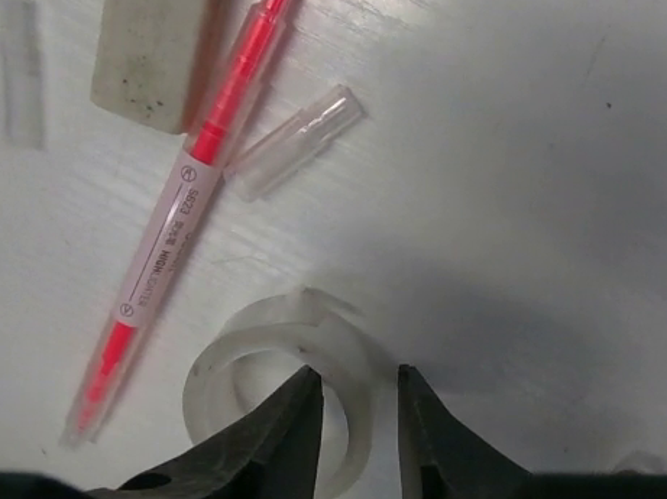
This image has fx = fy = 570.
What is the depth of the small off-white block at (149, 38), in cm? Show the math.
Physical size: about 2.2 cm
Opposite edges: (102, 31), (216, 50)
Apparent size = sqrt((216 - 102)^2 + (50 - 31)^2) = 116 px
Depth = focal length * physical size / apparent size = 570 * 2.2 / 116 = 10.8 cm
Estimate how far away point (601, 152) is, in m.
0.122
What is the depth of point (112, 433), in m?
0.168
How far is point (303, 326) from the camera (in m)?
0.138
